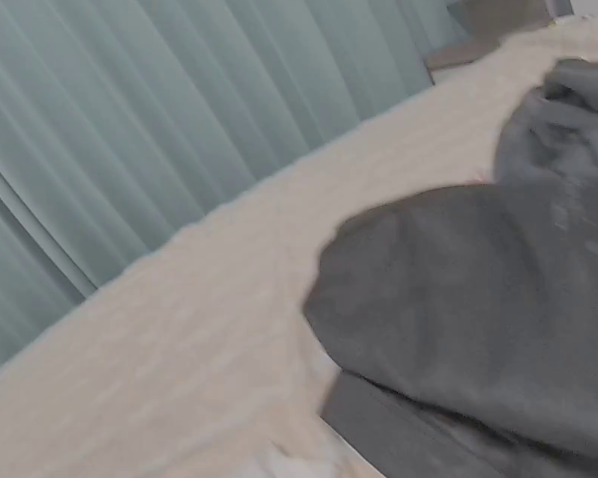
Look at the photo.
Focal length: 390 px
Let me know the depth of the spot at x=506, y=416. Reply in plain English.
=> About 11.9 cm.
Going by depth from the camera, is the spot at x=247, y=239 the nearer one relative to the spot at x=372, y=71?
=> Yep.
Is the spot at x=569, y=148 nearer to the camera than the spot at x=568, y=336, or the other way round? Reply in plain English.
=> Looks like the spot at x=568, y=336.
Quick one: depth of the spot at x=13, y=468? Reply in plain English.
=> The depth is 33.5 cm.
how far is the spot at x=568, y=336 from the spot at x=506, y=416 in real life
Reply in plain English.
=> Just about 3.6 cm.
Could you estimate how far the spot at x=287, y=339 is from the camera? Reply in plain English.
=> It's 30.7 cm away.
